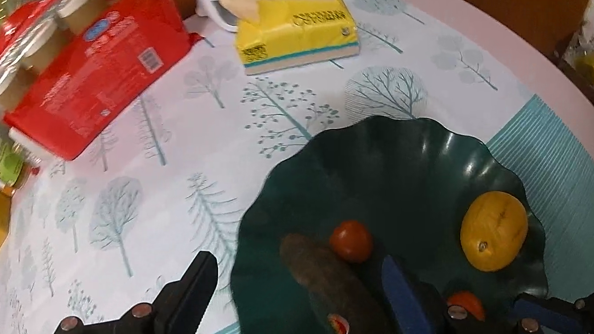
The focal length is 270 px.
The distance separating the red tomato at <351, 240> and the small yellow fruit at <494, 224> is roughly 0.096 m.
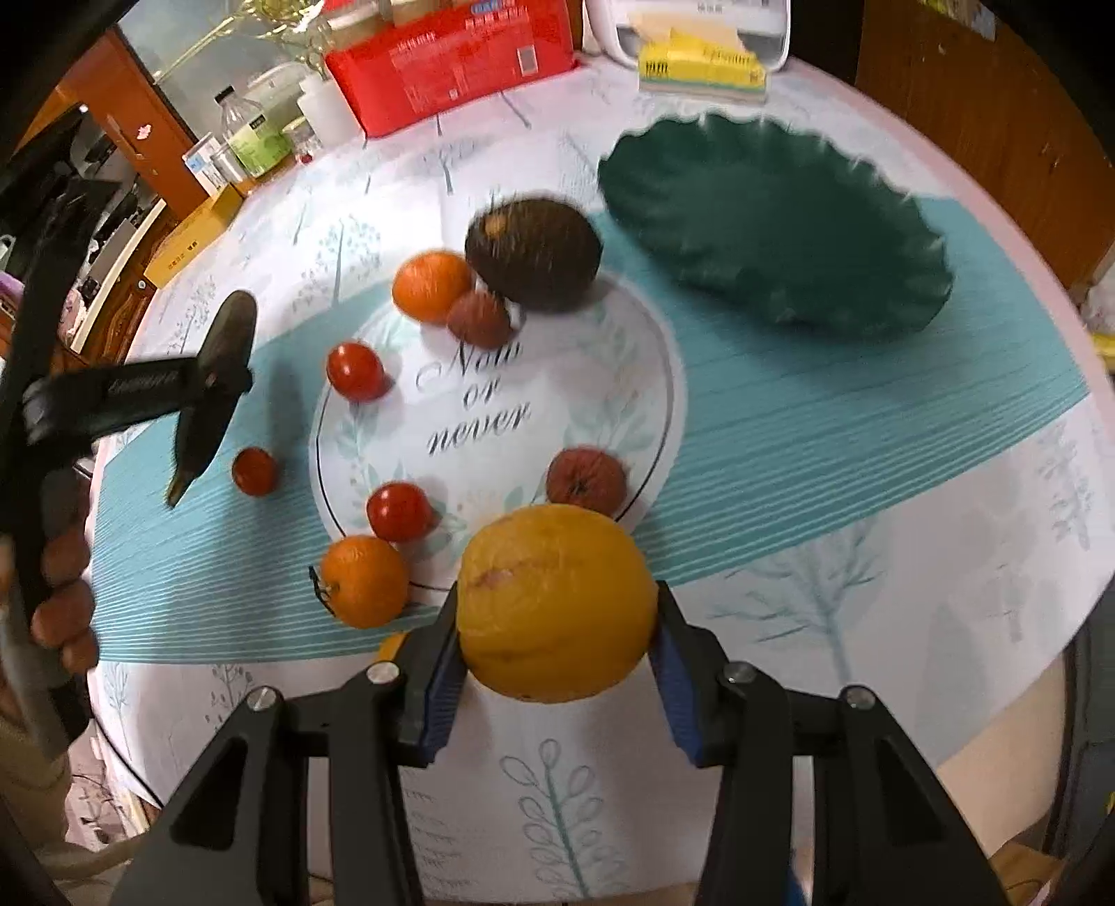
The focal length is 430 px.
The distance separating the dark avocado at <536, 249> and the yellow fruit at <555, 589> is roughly 0.139 m.
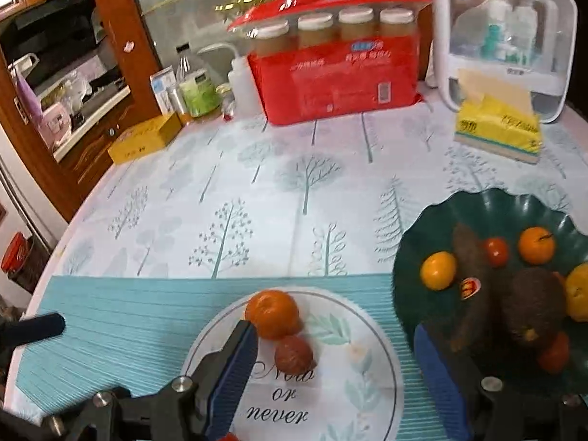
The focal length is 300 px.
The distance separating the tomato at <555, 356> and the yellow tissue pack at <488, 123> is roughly 0.317 m.
